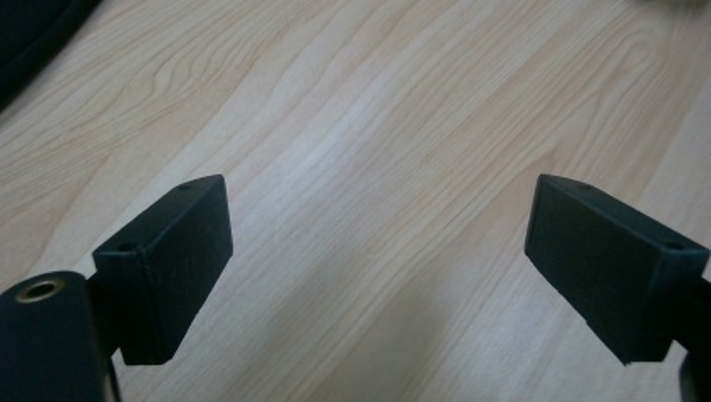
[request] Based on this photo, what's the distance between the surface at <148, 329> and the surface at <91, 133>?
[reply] Roughly 4.9 in.
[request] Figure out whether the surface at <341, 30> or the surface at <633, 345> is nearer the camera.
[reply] The surface at <633, 345>.
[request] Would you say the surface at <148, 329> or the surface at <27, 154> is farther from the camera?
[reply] The surface at <27, 154>.
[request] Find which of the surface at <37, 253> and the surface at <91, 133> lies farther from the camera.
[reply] The surface at <91, 133>.
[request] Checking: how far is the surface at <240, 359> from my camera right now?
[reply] Roughly 4.6 in.
